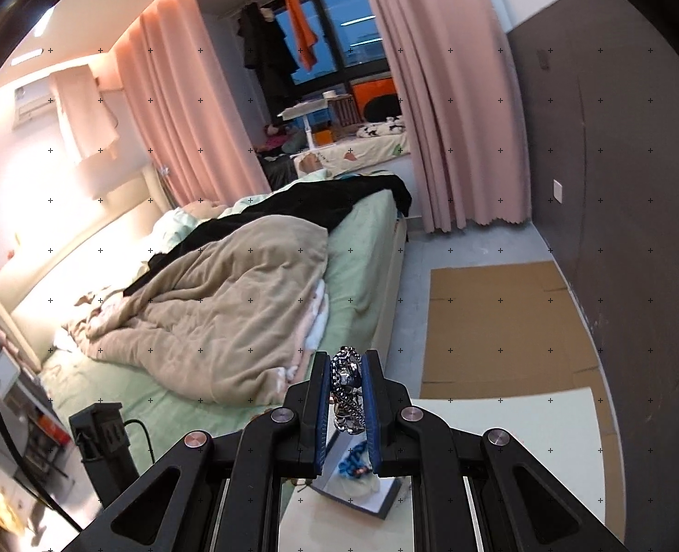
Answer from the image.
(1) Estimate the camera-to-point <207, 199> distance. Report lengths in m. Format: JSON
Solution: {"value_m": 2.045}
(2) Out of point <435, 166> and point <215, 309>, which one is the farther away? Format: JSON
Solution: {"value": "point <435, 166>"}
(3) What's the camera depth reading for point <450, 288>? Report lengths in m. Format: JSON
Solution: {"value_m": 1.267}
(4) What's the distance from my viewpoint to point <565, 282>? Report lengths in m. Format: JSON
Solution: {"value_m": 1.009}
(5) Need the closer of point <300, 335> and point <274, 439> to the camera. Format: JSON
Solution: {"value": "point <274, 439>"}
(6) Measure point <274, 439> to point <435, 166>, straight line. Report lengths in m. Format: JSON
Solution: {"value_m": 1.573}
